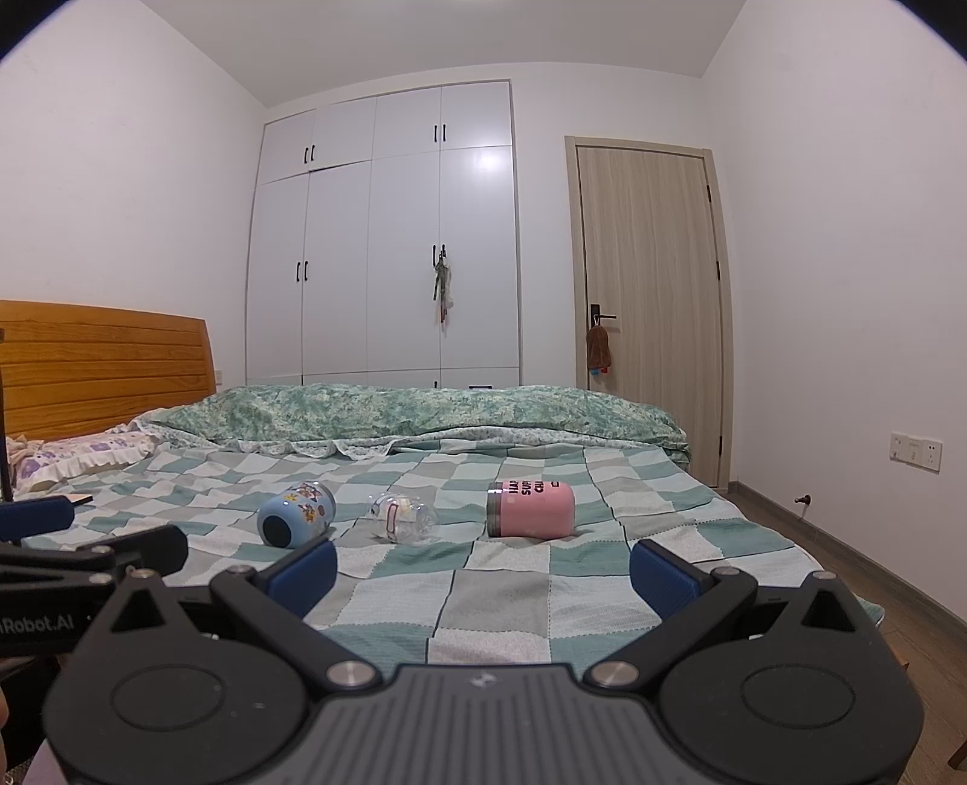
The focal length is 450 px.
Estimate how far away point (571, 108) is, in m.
2.10
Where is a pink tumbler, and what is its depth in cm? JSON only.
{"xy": [530, 509], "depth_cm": 55.9}
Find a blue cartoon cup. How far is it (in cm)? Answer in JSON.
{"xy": [297, 514], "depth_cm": 51.6}
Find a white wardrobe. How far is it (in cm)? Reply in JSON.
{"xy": [387, 241], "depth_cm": 229.2}
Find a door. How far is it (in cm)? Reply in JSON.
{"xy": [647, 302], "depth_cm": 222.0}
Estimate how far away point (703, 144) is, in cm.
204.5
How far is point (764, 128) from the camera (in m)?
1.47
